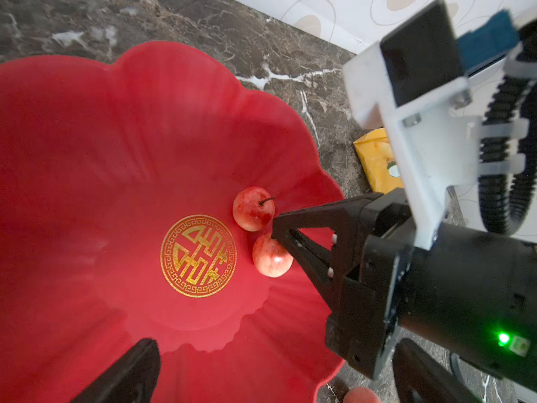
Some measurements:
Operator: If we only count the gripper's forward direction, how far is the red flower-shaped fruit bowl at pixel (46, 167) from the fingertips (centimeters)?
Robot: The red flower-shaped fruit bowl at pixel (46, 167): 6.1 centimeters.
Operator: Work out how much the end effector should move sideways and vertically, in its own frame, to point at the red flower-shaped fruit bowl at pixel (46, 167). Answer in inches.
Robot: The sideways and vertical offset from the gripper's axis to the red flower-shaped fruit bowl at pixel (46, 167) is 4.7 inches left and 2.0 inches up.
